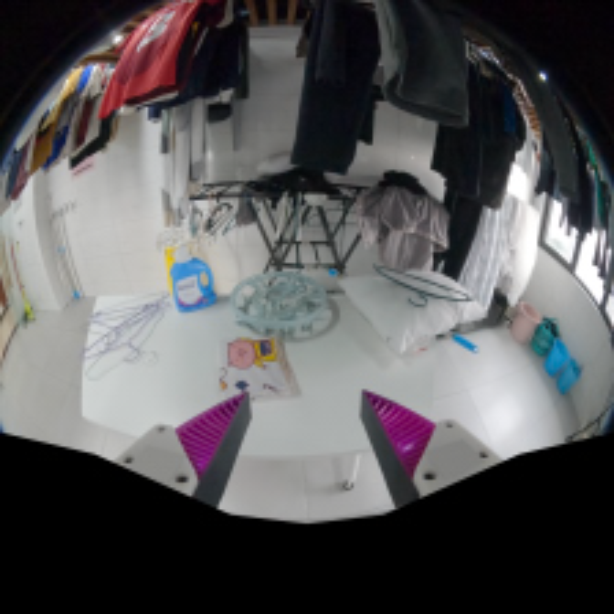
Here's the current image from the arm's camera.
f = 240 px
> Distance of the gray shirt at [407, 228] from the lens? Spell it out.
One hundred eighteen centimetres.
